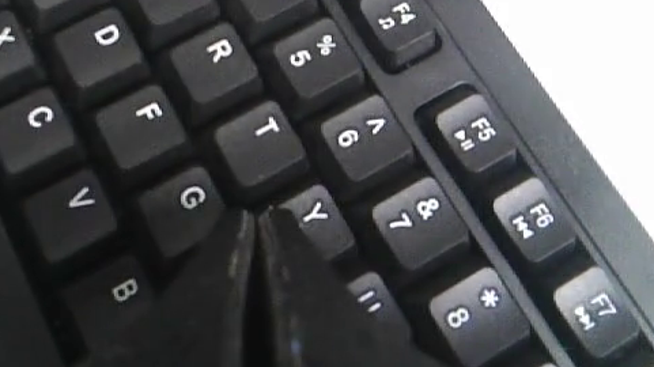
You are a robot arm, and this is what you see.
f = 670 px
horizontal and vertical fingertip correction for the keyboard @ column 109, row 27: 2.9cm left / 4.1cm up
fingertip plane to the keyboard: 3.3cm
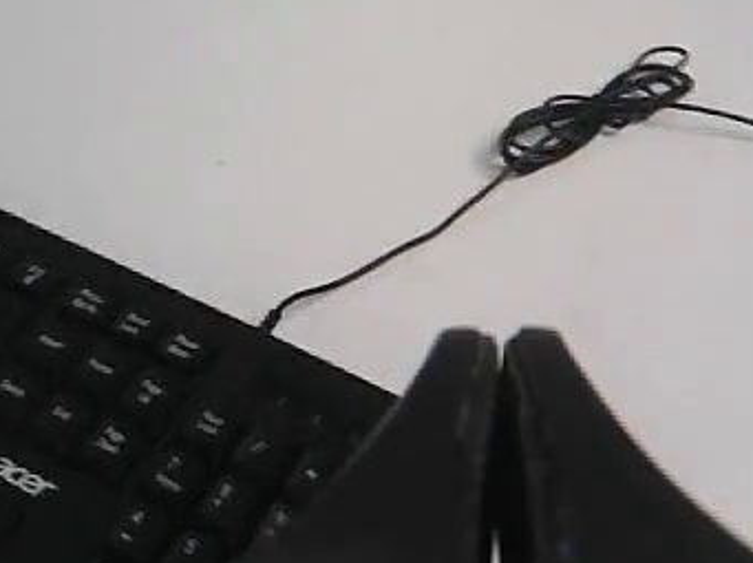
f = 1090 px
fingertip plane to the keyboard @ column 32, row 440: 19.0cm
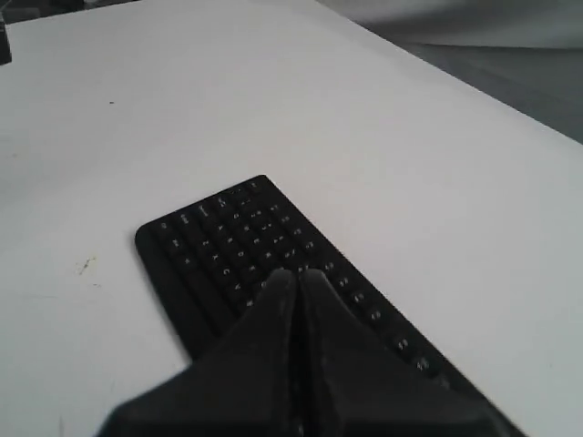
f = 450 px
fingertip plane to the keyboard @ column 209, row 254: 24.1cm
